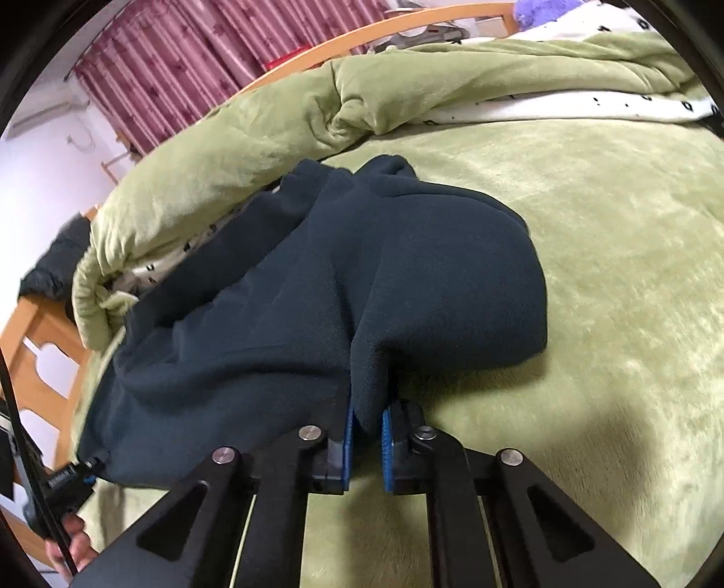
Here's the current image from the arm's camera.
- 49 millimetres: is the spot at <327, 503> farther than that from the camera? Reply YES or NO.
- YES
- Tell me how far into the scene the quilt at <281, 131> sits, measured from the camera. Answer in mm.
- It's roughly 385 millimetres from the lens.
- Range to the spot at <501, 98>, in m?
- Roughly 0.268 metres.
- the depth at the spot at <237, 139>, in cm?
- That's 38.4 centimetres.
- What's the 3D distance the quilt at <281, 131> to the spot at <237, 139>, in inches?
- roughly 3.2 inches
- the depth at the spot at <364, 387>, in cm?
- Somewhere near 10.1 centimetres.
